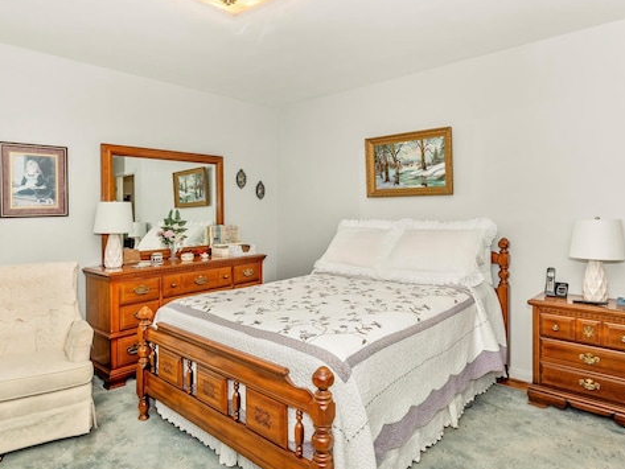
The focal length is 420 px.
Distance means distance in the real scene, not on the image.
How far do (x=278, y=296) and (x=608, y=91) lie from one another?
2.66 meters

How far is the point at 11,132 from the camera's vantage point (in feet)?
10.2

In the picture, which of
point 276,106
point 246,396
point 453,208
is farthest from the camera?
point 276,106

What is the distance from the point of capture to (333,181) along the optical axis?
4.53 meters

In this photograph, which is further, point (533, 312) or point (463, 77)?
point (463, 77)

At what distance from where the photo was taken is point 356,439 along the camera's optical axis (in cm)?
168

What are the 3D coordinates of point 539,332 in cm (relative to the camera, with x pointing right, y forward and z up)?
(153, 286, -66)

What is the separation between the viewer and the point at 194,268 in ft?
12.3

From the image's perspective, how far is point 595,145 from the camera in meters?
2.95

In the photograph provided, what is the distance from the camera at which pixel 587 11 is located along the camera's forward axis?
2664 millimetres

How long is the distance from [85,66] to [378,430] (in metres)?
3.54

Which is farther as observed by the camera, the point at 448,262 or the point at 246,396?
the point at 448,262

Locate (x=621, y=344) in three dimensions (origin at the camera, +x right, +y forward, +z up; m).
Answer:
(1.87, 2.58, -0.66)

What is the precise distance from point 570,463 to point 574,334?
2.65ft

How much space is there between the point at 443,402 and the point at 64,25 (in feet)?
11.1

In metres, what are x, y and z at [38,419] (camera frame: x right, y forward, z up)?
(-1.52, 2.33, -1.03)

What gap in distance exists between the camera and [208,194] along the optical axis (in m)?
4.41

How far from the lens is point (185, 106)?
166 inches

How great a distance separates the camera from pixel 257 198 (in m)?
4.93

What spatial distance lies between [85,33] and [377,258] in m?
2.72

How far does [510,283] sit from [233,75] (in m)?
3.00

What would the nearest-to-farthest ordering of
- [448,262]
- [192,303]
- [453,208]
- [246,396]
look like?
[246,396] < [192,303] < [448,262] < [453,208]
